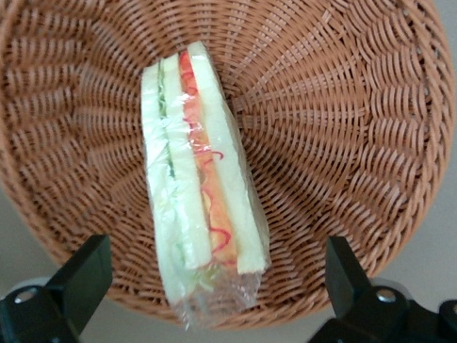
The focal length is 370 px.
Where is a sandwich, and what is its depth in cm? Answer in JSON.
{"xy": [198, 190], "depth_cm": 18.4}
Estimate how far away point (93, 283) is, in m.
0.132
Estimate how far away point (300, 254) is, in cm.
26.6
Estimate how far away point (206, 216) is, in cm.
17.7
